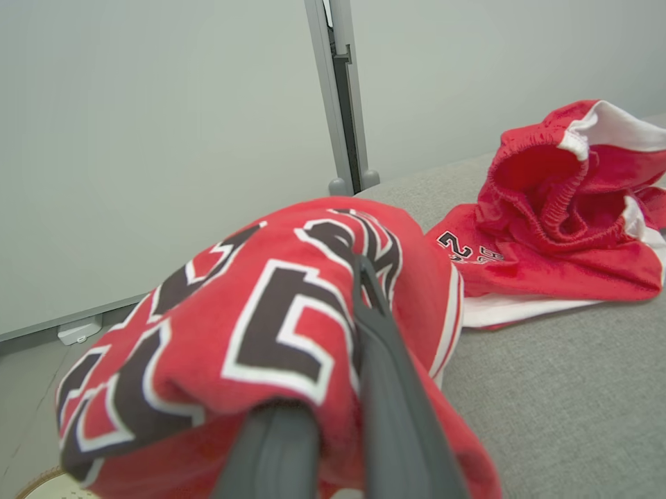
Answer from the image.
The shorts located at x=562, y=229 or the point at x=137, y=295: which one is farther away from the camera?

The point at x=137, y=295.

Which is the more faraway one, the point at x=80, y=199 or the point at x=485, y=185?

The point at x=80, y=199.

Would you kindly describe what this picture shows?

A dark grey gripper holds up a red garment with black and white lettering, while another red and white garment lies on a grey surface in front of pale panels.

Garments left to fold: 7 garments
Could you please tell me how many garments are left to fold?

7 garments

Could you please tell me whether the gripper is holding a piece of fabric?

Yes, the gripper is holding a piece of fabric.

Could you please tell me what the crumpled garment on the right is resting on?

A grey fabric-like surface.

